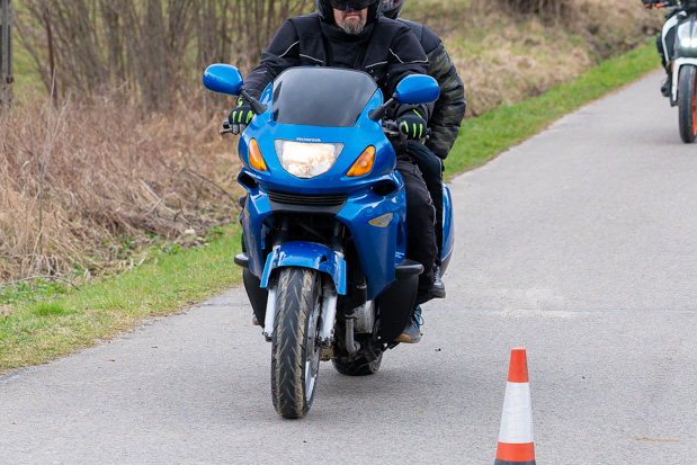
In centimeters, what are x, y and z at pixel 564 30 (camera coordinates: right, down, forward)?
(366, -341, 4444)

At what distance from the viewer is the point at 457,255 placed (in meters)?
18.2

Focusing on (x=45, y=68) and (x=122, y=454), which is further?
(x=45, y=68)

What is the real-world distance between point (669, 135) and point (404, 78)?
682 inches

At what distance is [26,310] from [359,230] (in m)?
5.31

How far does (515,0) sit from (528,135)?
16831 mm

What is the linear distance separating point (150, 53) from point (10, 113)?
8.32 metres

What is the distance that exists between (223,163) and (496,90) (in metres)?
9.95

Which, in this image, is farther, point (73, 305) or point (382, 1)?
point (73, 305)

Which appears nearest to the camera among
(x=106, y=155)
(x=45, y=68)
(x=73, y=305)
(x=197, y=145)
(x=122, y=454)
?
(x=122, y=454)

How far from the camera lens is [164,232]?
2110cm

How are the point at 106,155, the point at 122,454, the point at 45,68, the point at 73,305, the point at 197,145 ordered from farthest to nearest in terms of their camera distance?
the point at 45,68 > the point at 197,145 > the point at 106,155 > the point at 73,305 > the point at 122,454

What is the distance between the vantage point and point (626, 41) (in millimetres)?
46655

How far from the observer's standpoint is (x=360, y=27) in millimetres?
11932

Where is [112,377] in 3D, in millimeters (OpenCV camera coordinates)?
(-1117, 686, 12414)

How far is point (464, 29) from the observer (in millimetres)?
43257

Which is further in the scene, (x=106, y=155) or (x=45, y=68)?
(x=45, y=68)

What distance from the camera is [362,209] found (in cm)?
1073

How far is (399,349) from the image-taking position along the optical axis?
13949 mm

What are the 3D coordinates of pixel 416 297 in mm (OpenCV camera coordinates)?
(305, 295, 11853)

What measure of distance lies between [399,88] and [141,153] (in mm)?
12433

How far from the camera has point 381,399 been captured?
11.8m

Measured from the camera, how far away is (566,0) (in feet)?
151
